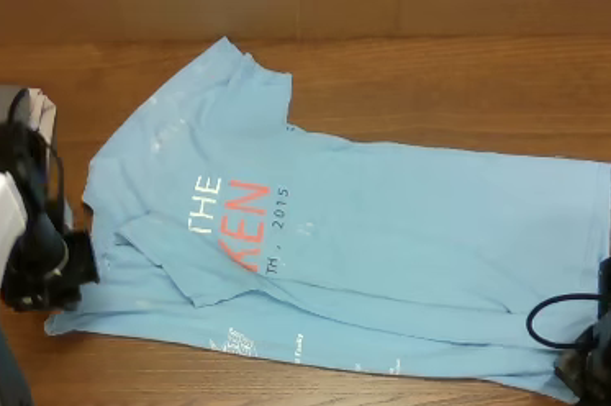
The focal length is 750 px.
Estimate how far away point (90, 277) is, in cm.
79.5
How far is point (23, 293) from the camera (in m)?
0.789
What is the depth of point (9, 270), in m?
0.802
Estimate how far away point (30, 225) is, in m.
0.704
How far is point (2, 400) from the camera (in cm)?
48.7
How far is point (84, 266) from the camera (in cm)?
80.2
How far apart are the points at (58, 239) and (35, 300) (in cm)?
7.7
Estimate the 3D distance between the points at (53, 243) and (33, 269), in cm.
3.3
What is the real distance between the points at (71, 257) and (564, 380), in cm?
55.9
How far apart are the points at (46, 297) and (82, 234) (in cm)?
7.9
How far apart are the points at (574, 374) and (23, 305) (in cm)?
60.2
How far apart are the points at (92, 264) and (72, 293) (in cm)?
4.0
